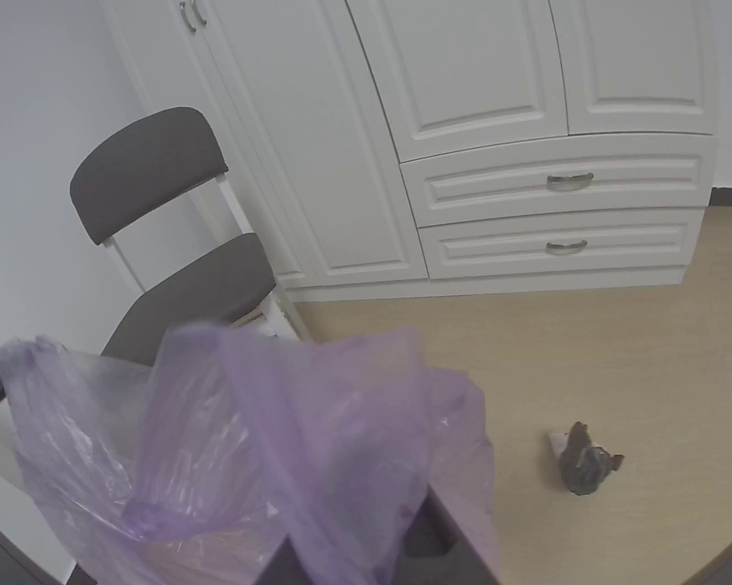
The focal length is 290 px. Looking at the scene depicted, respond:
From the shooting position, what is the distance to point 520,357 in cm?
64.2

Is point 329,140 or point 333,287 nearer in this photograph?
point 329,140

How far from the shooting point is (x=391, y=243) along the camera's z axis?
839 millimetres

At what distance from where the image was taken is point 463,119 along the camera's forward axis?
0.557m

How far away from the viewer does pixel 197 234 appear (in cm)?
117.7

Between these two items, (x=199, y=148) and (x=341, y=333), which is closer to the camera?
(x=199, y=148)

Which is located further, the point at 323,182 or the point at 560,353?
the point at 323,182

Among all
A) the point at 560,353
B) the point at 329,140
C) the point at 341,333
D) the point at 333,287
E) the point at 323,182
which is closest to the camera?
the point at 560,353

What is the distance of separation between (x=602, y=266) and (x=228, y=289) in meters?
0.896

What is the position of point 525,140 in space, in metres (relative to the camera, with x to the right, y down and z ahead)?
(0.350, -0.337, 0.537)

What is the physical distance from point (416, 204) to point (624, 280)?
0.643 meters

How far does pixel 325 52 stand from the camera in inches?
21.20

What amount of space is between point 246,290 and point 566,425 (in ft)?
2.116

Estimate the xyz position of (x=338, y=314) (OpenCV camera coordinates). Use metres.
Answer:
(-0.097, 0.079, 1.026)

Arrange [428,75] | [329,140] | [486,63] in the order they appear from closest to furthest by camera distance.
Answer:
[486,63]
[428,75]
[329,140]

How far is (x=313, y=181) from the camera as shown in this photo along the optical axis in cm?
77.8

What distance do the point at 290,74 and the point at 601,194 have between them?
31.42 inches

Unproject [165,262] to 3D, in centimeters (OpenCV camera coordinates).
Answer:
(-83.3, -12.9, 104.5)

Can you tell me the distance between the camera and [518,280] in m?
0.787

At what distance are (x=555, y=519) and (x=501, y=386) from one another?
308mm

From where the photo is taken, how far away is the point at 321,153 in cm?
71.7

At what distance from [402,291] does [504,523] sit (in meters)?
0.720

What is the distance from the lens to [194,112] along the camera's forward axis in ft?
1.763
